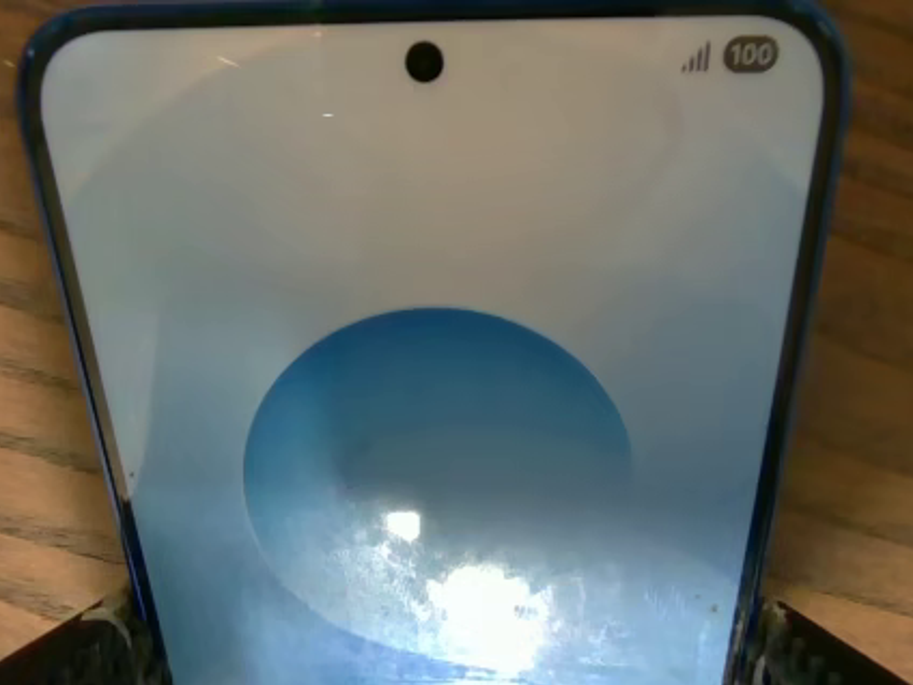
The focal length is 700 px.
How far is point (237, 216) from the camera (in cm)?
6.6
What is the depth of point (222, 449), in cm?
7.5
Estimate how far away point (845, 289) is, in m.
0.078
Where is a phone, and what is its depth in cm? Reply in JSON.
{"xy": [436, 227], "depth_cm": 6.5}
